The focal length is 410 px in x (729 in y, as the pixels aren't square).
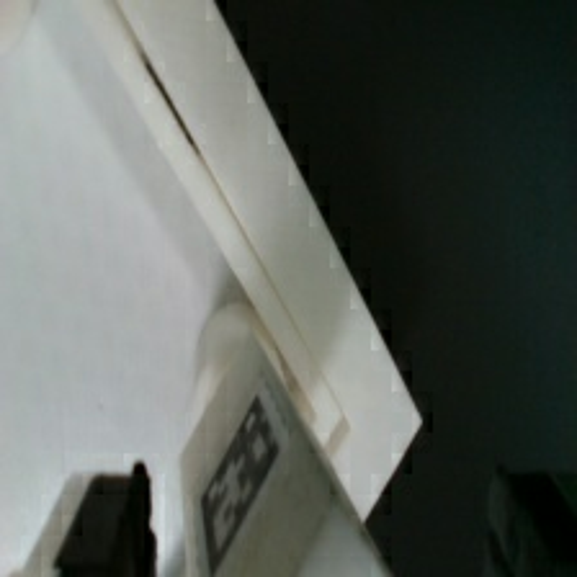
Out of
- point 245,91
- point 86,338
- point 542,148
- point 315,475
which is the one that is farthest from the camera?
point 542,148

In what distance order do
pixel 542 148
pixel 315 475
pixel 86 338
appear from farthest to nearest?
pixel 542 148 > pixel 86 338 > pixel 315 475

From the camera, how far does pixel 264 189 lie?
0.12 metres

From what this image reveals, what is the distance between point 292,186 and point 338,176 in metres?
0.04

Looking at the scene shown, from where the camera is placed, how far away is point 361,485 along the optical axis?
145 millimetres

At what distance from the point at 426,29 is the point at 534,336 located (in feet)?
0.31

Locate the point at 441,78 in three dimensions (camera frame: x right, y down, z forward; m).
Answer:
(0.058, -0.045, 0.159)

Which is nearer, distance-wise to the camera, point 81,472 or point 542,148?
point 81,472

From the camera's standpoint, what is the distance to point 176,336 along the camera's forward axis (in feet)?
0.49

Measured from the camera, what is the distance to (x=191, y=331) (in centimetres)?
15.0

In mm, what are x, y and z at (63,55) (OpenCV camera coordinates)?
(-73, -41, 129)

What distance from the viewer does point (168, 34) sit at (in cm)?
11.3

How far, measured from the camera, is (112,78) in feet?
0.43

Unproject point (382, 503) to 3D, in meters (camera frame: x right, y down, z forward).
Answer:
(0.040, 0.055, 0.181)

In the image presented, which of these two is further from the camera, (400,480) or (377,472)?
(400,480)

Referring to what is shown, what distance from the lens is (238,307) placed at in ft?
0.49

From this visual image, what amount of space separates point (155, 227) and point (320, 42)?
0.229 ft

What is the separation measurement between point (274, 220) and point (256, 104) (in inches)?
0.79

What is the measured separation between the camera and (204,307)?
0.15 meters

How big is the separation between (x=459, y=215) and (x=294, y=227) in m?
0.08

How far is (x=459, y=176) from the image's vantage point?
166mm

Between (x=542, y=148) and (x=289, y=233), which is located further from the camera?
(x=542, y=148)
